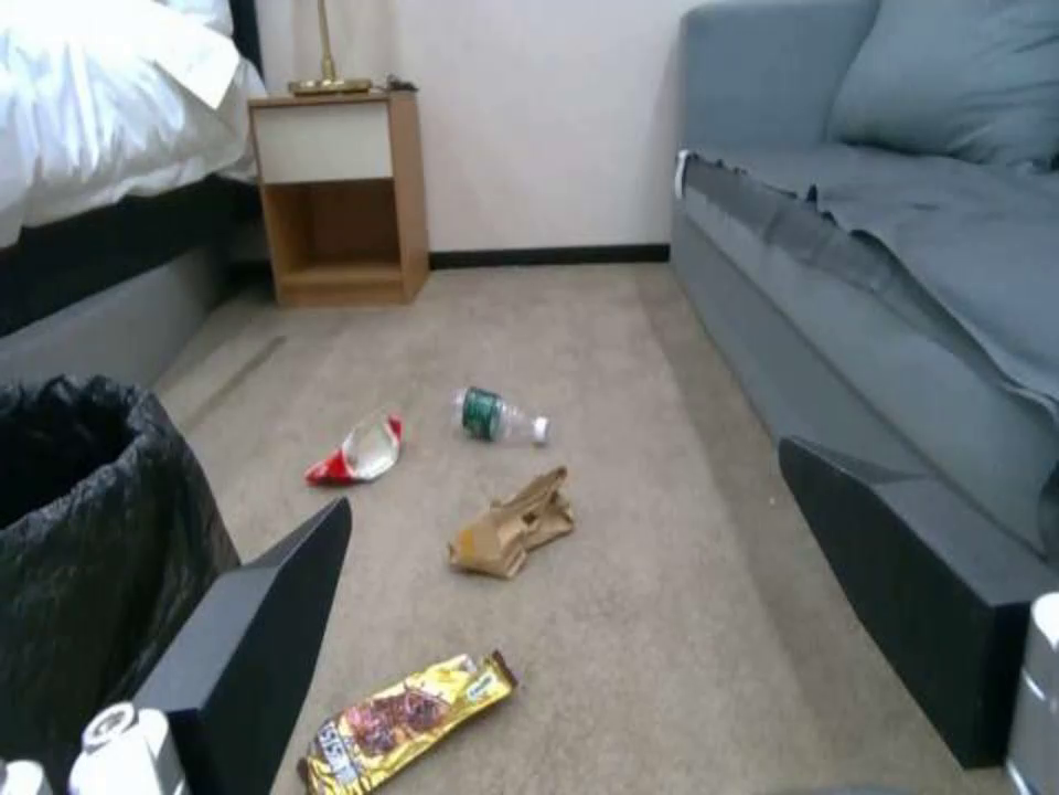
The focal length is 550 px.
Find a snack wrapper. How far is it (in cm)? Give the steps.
Location: (403, 722)
Opposite edges: (382, 691), (423, 753)
Size in pixels = √((423 - 382)² + (753 - 691)²) = 74 px
True size ≈ 6.7 cm
Depth = focal length × true size / size in pixels = 550 × 6.7 / 74 = 49.8 cm
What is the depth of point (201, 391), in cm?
114.8
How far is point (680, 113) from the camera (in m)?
1.59
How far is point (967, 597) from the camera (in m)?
0.08
